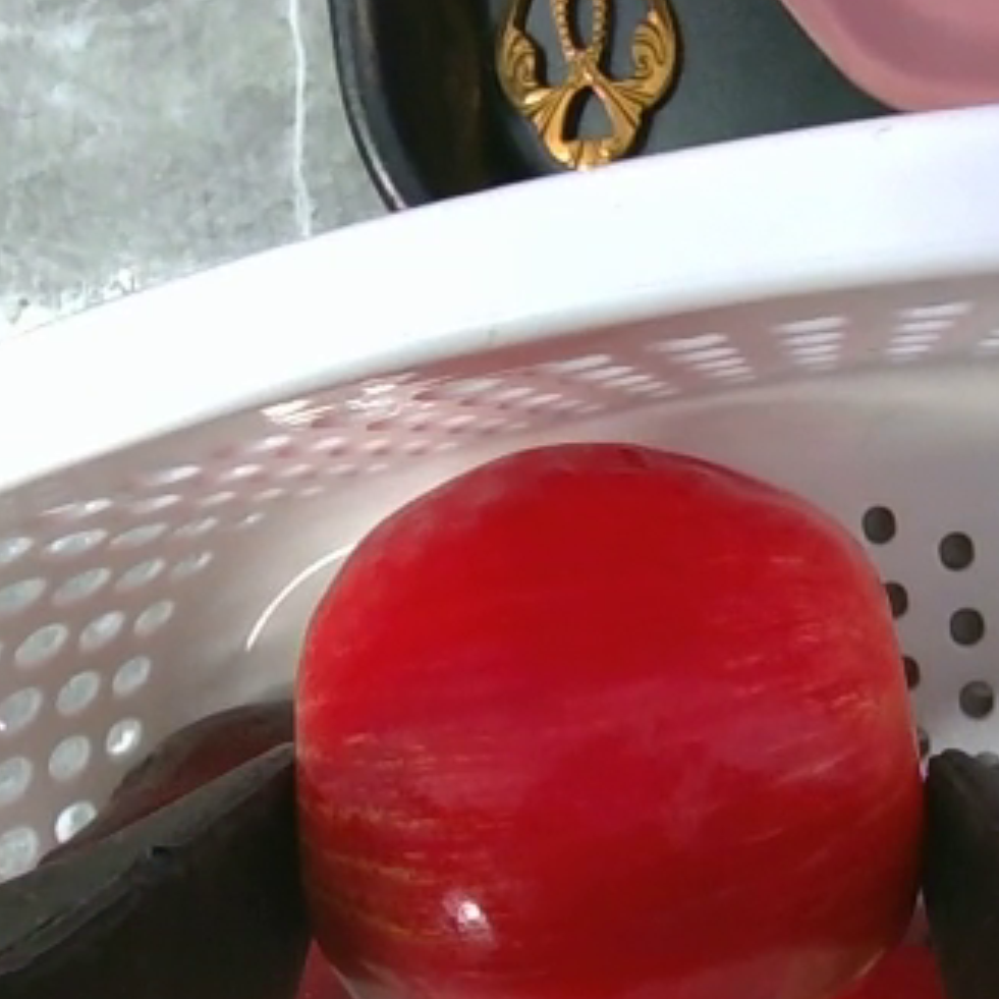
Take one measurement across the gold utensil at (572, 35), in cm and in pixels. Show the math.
Real size ≈ 2.5 cm
Opposite edges: (499, 35), (676, 35)
Size in pixels = 676 - 499 = 177 px
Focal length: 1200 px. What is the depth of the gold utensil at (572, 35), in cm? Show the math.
Depth = focal length * real size / size in pixels = 1200 * 2.5 / 177 = 16.9 cm
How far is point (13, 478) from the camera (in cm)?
10.4
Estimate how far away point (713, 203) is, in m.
0.09
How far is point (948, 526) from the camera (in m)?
0.18
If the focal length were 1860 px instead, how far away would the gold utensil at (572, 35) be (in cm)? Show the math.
Depth = focal length * real size / size in pixels = 1860 * 2.5 / 177 = 26.3 cm
